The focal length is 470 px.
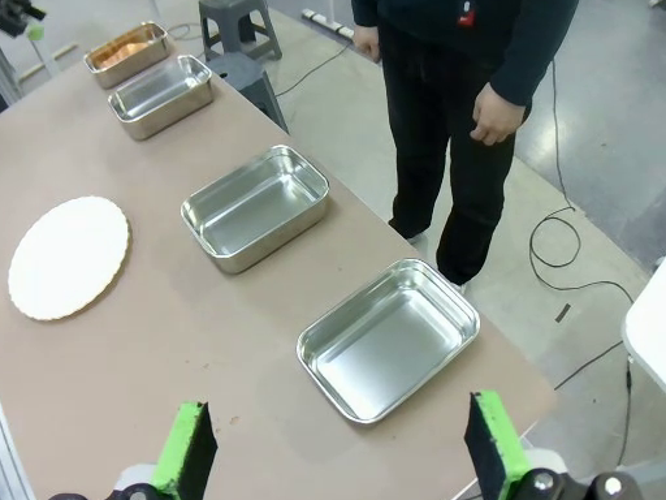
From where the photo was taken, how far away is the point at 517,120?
81.6 cm

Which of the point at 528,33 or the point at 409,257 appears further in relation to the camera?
the point at 528,33

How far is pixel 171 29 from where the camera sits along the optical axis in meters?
2.752

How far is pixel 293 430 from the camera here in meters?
0.495

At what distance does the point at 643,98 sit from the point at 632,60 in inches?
15.69

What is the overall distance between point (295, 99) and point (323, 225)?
5.747 ft

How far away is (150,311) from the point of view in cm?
59.2

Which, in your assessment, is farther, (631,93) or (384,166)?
(631,93)

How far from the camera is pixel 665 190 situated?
176.0 cm

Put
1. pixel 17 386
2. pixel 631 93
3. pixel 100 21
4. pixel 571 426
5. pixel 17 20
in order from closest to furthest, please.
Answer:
pixel 17 386, pixel 17 20, pixel 571 426, pixel 631 93, pixel 100 21

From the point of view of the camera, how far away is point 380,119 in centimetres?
211.0

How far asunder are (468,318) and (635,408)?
121.6 cm

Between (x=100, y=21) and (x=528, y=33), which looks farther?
(x=100, y=21)

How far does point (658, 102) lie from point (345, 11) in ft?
6.407

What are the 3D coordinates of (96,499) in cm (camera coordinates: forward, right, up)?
(45.2, -27.9, -29.2)

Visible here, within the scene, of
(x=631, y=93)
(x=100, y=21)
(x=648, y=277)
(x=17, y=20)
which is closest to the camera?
(x=17, y=20)

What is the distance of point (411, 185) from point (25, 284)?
1.107 meters

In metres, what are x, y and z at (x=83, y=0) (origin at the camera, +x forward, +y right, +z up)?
(3.420, -2.212, 2.297)

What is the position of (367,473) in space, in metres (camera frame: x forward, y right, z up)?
(0.463, 0.038, -0.237)

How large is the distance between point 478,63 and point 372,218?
0.414 meters

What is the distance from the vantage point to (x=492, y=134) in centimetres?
84.6

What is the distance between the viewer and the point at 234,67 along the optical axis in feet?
5.415

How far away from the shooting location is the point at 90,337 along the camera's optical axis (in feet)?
1.889
